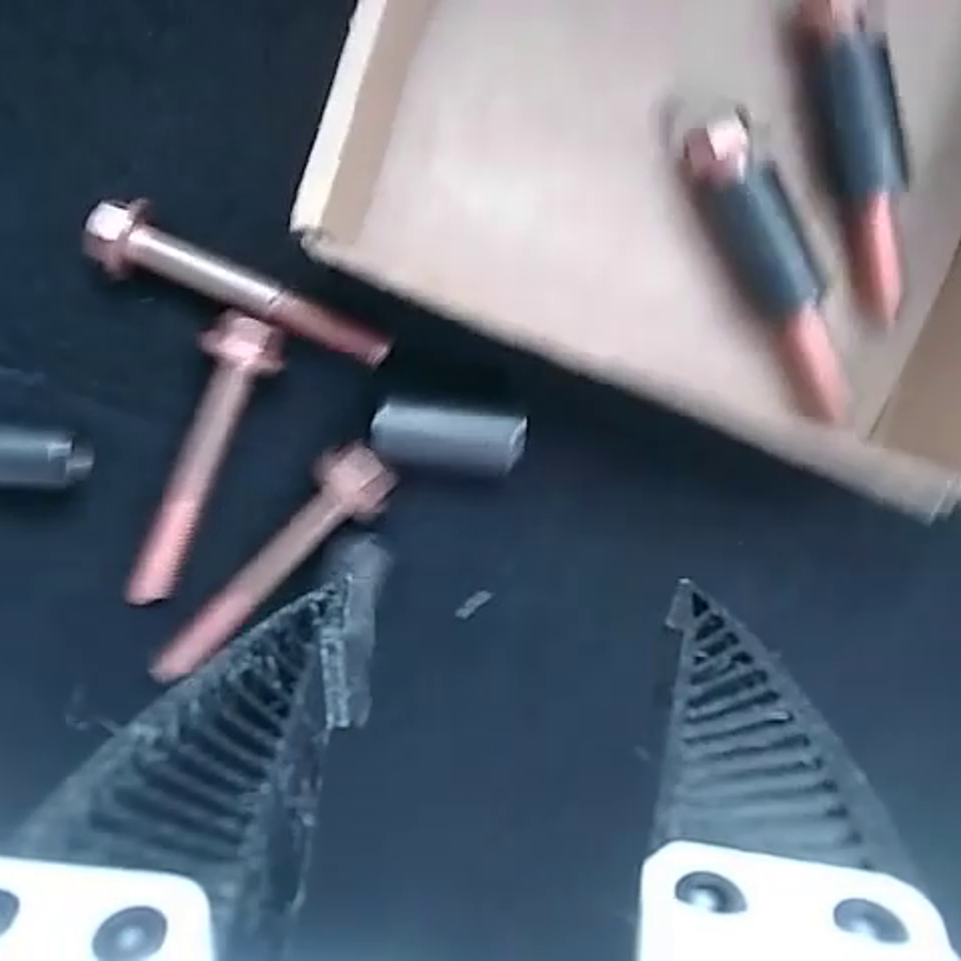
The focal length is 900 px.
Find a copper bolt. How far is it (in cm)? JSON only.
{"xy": [243, 341], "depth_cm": 21.9}
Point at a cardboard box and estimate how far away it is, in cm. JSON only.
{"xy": [491, 179], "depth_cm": 22.2}
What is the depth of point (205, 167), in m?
0.23
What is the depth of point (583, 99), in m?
0.22
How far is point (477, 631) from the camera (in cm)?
24.2
